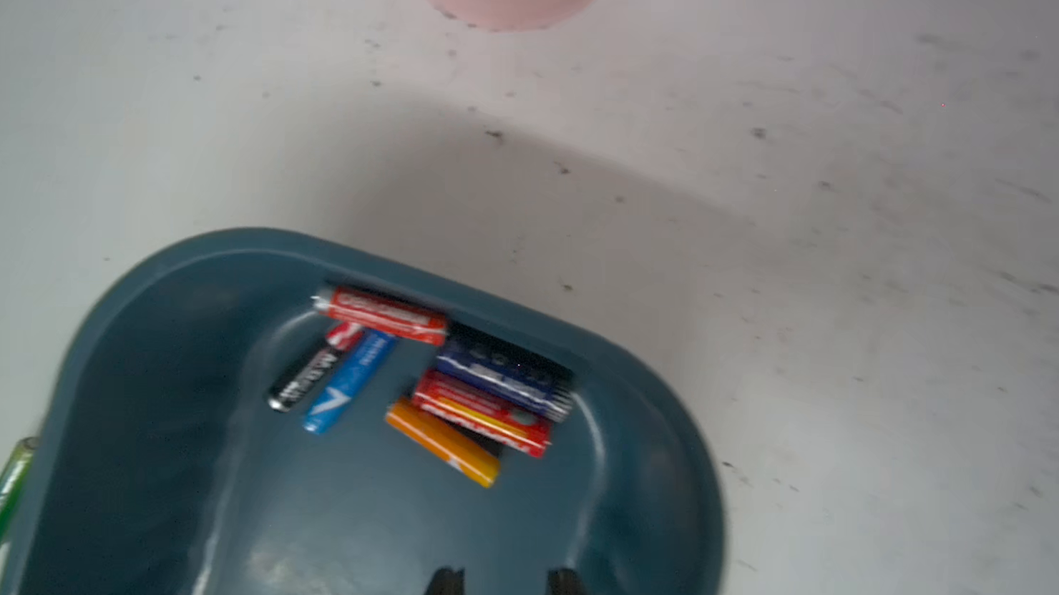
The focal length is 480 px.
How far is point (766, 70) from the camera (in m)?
0.171
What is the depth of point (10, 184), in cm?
17.0
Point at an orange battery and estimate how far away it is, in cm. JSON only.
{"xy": [443, 448], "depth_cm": 16.8}
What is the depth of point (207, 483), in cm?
16.9
